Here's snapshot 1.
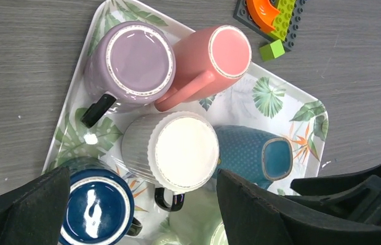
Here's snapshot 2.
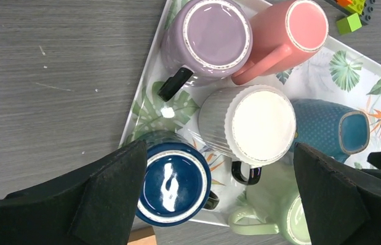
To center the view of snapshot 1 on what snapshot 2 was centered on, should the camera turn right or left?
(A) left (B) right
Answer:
A
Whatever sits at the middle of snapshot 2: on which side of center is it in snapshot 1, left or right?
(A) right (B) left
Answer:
B
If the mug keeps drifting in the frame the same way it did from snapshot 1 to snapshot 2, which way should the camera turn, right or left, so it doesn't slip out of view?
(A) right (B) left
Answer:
A
